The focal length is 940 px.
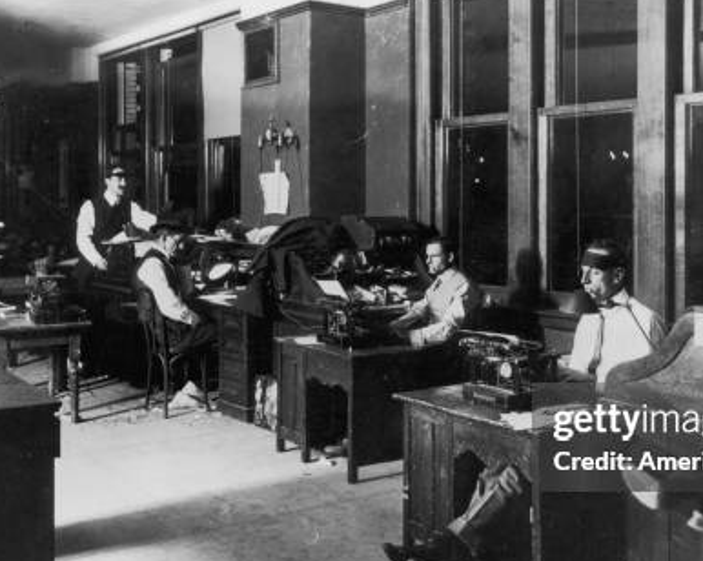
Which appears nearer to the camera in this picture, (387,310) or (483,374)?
(483,374)

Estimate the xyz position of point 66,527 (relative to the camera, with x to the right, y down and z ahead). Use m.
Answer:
(-1.36, 1.19, 4.64)

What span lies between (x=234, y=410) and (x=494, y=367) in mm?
3258

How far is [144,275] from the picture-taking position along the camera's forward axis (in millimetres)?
6967

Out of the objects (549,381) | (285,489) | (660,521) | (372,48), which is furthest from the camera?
(372,48)

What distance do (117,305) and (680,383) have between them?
5.83 m

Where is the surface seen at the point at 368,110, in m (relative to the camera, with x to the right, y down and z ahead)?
(0.15, -1.38, 7.65)

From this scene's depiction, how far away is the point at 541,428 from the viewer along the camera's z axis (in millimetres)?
3424

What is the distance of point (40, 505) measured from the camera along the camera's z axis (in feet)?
11.0

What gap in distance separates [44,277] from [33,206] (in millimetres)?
7683

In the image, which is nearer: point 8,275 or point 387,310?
point 387,310

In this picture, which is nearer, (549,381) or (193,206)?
(549,381)

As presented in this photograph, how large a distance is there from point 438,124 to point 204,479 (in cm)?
316

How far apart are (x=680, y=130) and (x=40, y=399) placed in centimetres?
370

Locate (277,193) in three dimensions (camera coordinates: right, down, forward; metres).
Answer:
(-0.62, -0.73, 8.05)

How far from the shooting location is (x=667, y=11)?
5.17 metres

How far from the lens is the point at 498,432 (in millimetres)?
3606

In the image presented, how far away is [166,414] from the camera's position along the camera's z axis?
6.86m

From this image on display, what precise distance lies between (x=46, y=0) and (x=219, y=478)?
644cm

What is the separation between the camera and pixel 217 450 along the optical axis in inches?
236

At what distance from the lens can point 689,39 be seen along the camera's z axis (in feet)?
16.9

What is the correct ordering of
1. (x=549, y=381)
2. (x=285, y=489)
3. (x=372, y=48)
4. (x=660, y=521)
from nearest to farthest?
(x=660, y=521) → (x=549, y=381) → (x=285, y=489) → (x=372, y=48)

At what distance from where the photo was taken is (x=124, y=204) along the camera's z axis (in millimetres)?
9458
